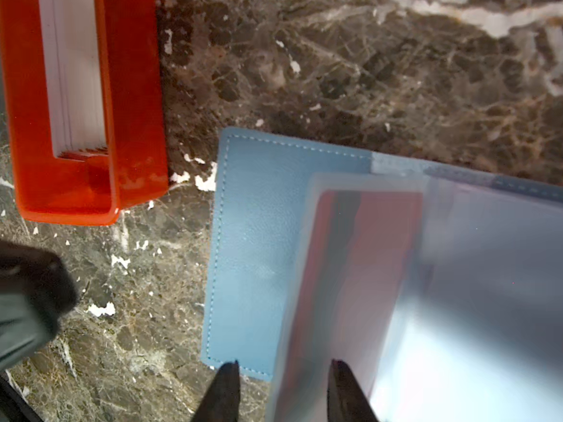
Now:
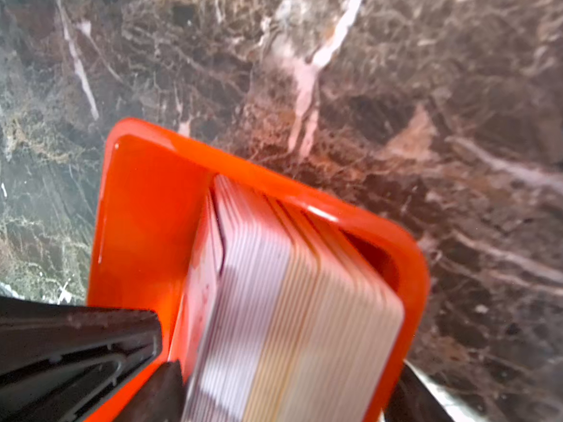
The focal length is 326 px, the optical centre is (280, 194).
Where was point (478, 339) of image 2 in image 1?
[227, 37]
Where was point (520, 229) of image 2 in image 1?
out of view
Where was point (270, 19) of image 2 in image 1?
out of view
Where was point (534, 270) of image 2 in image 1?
out of view
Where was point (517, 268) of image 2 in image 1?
out of view
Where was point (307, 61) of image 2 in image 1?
out of view
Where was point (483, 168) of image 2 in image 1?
out of view
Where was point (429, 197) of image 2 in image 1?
out of view
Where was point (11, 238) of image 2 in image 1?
out of view
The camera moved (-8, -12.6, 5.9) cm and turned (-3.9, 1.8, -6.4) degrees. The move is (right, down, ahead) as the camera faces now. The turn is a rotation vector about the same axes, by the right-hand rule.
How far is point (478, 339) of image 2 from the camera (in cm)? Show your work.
Same point in image 1: (227, 37)
Lens distortion: small, but non-square pixels can throw off triangulation
Depth by eye ≈ 9.5 cm
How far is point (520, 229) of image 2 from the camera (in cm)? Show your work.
Same point in image 1: out of view, so can't triangulate
Depth by eye ≈ 8.8 cm
